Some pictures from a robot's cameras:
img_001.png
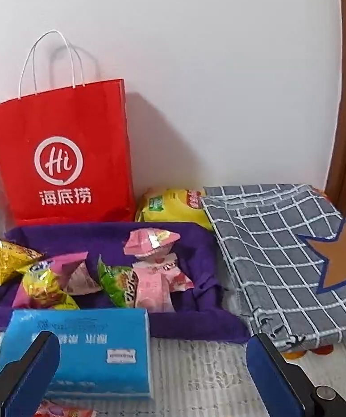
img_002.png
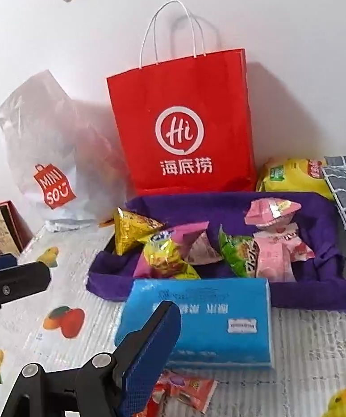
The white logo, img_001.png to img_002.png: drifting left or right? Right
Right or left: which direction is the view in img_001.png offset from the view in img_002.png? Right
